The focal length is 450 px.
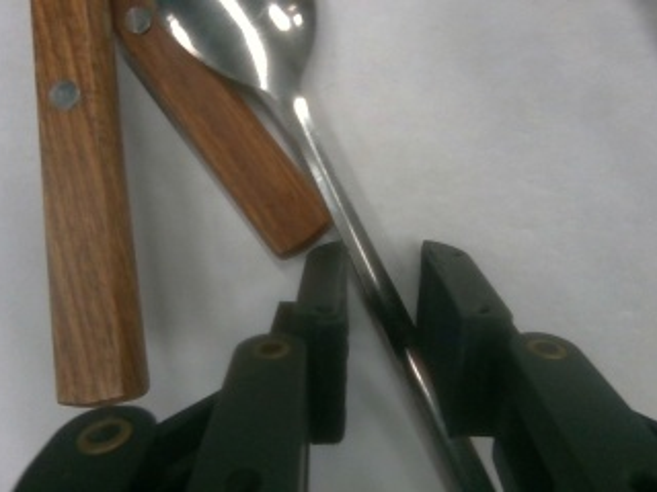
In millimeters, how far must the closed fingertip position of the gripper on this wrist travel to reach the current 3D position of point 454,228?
23

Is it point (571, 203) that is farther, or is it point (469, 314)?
point (571, 203)

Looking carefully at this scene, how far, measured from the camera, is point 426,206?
11.0cm

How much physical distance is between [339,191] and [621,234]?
2.80 inches

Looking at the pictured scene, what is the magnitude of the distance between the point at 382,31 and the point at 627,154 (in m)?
0.07

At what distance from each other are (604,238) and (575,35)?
5.0 cm

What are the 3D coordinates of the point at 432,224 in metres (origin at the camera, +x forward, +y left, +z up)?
(0.110, -0.026, 0.005)

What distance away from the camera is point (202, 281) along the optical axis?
0.11 meters

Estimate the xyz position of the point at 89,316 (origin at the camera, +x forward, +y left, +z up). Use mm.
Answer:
(88, 47, -14)

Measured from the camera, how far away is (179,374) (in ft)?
0.38

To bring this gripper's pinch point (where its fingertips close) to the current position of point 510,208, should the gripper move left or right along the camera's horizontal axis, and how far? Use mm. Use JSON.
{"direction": "right", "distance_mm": 32}

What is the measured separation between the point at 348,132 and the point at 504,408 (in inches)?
2.79

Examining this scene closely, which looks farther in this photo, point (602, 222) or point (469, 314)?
point (602, 222)

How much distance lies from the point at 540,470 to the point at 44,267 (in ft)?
0.38

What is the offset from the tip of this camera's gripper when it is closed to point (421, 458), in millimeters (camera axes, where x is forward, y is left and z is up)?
(2, -11, -46)

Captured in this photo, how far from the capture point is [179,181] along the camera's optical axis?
0.11 meters

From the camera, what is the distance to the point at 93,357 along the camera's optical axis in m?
0.09

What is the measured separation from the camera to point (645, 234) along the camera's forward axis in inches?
4.25

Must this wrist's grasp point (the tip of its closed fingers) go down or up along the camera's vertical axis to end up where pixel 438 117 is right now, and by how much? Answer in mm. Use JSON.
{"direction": "up", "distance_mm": 40}

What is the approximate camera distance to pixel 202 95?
9.8 cm

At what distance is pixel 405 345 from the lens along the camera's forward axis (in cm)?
9.2

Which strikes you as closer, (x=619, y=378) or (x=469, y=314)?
(x=469, y=314)

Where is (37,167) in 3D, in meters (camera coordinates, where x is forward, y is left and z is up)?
(0.112, 0.072, 0.020)

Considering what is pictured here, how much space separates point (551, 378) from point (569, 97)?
7.7 centimetres

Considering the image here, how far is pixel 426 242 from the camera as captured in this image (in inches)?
4.27
